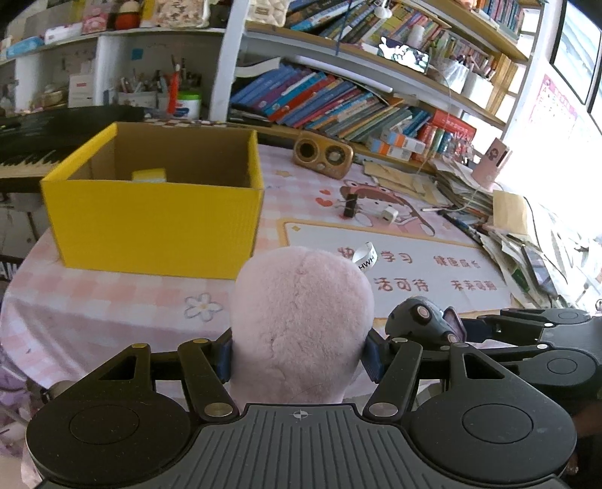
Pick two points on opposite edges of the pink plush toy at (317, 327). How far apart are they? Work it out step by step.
Actual span ≈ 5.8 cm
Opposite edges: (231, 327), (369, 328)
Span in the image = √((369 - 231)² + (328 - 327)²) = 138 px
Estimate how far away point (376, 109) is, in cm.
76.2
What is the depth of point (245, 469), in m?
0.042
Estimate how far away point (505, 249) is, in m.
0.519
